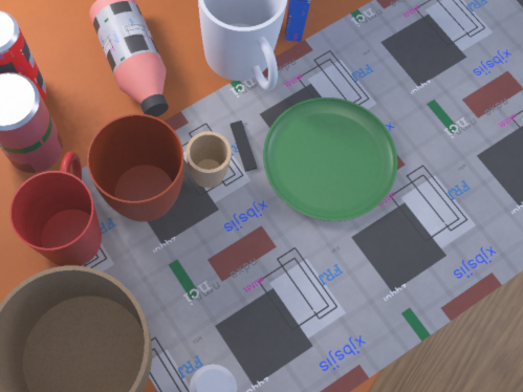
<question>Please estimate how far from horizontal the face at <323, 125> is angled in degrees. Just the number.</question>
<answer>0</answer>
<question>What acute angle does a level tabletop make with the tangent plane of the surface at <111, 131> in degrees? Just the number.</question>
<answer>88</answer>
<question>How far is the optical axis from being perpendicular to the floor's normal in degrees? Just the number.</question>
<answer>69</answer>
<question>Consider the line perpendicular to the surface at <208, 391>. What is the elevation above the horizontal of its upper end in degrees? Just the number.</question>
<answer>90</answer>
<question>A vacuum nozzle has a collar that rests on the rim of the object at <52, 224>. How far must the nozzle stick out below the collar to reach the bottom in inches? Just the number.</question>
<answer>3.7</answer>
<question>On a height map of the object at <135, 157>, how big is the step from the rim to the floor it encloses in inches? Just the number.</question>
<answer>4.0</answer>
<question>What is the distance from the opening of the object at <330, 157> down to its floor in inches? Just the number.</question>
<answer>0.3</answer>
